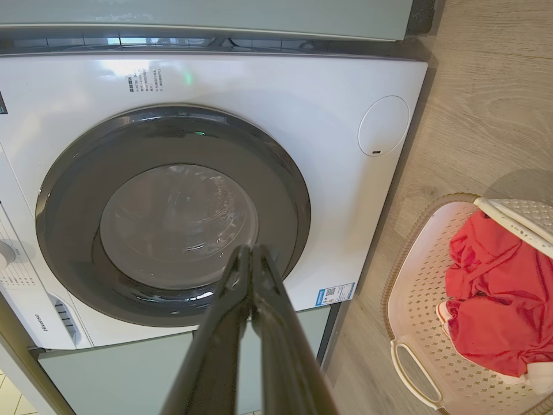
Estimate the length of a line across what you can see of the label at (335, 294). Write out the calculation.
Real span ≈ 10.8 cm
Opposite edges: (316, 298), (353, 291)
Span in the image = √((353 - 316)² + (298 - 291)²) = 38 px
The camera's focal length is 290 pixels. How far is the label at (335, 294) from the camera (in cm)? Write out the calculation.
Distance from the camera = focal length × real span / span in the image = 290 × 10.8 / 38 = 82.4 cm
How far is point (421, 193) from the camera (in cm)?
58.3
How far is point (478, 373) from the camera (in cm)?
42.6
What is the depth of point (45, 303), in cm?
56.7
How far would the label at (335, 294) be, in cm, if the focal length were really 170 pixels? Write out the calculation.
Distance from the camera = focal length × real span / span in the image = 170 × 10.8 / 38 = 48.3 cm
